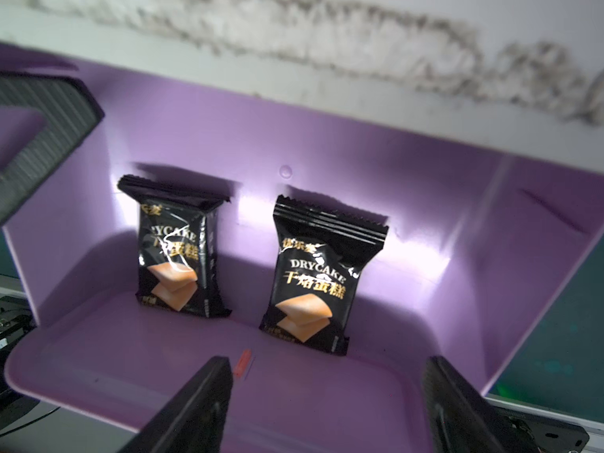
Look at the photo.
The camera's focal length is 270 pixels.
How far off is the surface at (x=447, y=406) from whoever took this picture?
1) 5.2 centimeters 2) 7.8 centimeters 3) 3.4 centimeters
2
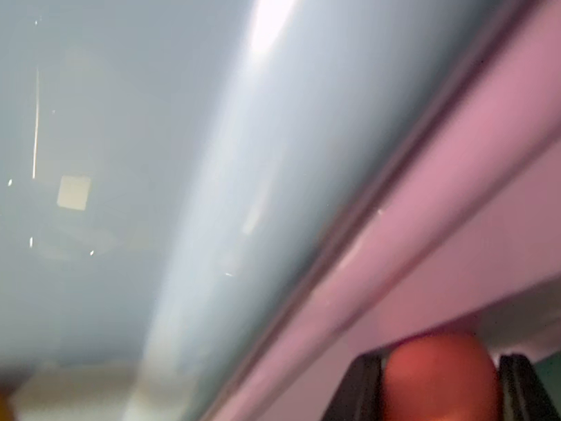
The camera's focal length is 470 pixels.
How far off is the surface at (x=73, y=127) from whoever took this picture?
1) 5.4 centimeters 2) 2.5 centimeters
1
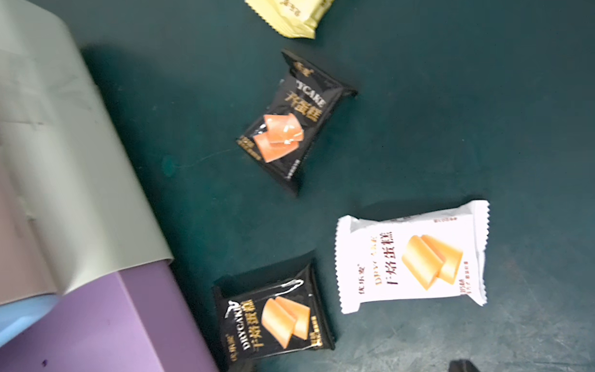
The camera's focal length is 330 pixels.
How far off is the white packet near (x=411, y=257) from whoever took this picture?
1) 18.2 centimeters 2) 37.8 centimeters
1
